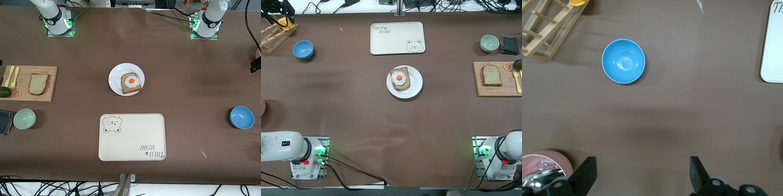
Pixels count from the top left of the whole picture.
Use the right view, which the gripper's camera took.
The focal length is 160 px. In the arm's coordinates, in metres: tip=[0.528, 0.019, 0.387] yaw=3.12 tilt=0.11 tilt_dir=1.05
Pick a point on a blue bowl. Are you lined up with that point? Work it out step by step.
Blue bowl: pixel (623, 61)
Going straight down, the gripper lands at: (656, 96)
Gap right in the image ≈ -0.109 m
Gap up in the image ≈ 0.122 m
Image right, in the arm's axes = (cos(yaw), sin(yaw)) = (cos(3.12), sin(3.12)) = (-1.000, 0.022)
Image up, in the arm's axes = (-sin(yaw), cos(yaw)) = (-0.022, -1.000)
Move = gap right × image right + gap up × image up = -0.109 × (-1.000, 0.022) + 0.122 × (-0.022, -1.000) = (0.106, -0.124) m
Target = tip + move = (0.528, 0.019) + (0.106, -0.124) = (0.634, -0.105) m
Distance to move = √(0.106² + (-0.124)²) = 0.163 m
Lined up (within 0.02 m)? 0.163 ≥ 0.02, so no
